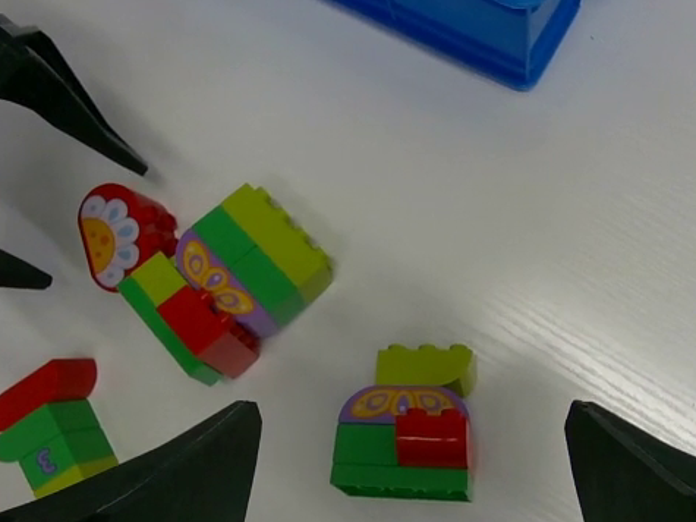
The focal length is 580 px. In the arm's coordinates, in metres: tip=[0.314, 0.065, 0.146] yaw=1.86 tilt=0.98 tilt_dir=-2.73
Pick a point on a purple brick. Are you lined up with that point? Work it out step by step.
Purple brick: pixel (201, 267)
Going straight down, the gripper lands at: (459, 407)
Gap right in the picture: about -0.131 m
Gap up in the picture: about 0.070 m
Picture right, in the arm's axes = (cos(yaw), sin(yaw)) = (cos(1.86), sin(1.86)) = (-0.285, 0.958)
Picture up, in the arm's axes = (-sin(yaw), cos(yaw)) = (-0.958, -0.285)
Move = gap right * picture right + gap up * picture up = -0.131 * (-0.285, 0.958) + 0.070 * (-0.958, -0.285) = (-0.030, -0.145) m
Target = tip + move = (0.314, 0.065) + (-0.030, -0.145) = (0.284, -0.080) m
Distance to move = sqrt((-0.030)^2 + (-0.145)^2) = 0.148 m
Lined up (within 0.02 m)? 0.148 >= 0.02, so no
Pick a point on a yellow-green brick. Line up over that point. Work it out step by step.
Yellow-green brick: pixel (251, 207)
Going straight down, the gripper lands at: (459, 407)
Gap right in the picture: about -0.109 m
Gap up in the picture: about 0.103 m
Picture right, in the arm's axes = (cos(yaw), sin(yaw)) = (cos(1.86), sin(1.86)) = (-0.285, 0.958)
Picture up, in the arm's axes = (-sin(yaw), cos(yaw)) = (-0.958, -0.285)
Move = gap right * picture right + gap up * picture up = -0.109 * (-0.285, 0.958) + 0.103 * (-0.958, -0.285) = (-0.068, -0.134) m
Target = tip + move = (0.314, 0.065) + (-0.068, -0.134) = (0.246, -0.069) m
Distance to move = sqrt((-0.068)^2 + (-0.134)^2) = 0.150 m
Lined up before the move (within 0.02 m)? 0.150 >= 0.02, so no
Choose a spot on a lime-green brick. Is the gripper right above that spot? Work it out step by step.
Lime-green brick: pixel (129, 289)
Going straight down, the gripper lands at: (459, 407)
Gap right in the picture: about -0.166 m
Gap up in the picture: about 0.059 m
Picture right, in the arm's axes = (cos(yaw), sin(yaw)) = (cos(1.86), sin(1.86)) = (-0.285, 0.958)
Picture up, in the arm's axes = (-sin(yaw), cos(yaw)) = (-0.958, -0.285)
Move = gap right * picture right + gap up * picture up = -0.166 * (-0.285, 0.958) + 0.059 * (-0.958, -0.285) = (-0.009, -0.176) m
Target = tip + move = (0.314, 0.065) + (-0.009, -0.176) = (0.305, -0.111) m
Distance to move = sqrt((-0.009)^2 + (-0.176)^2) = 0.176 m
Lined up (within 0.02 m)? 0.176 >= 0.02, so no
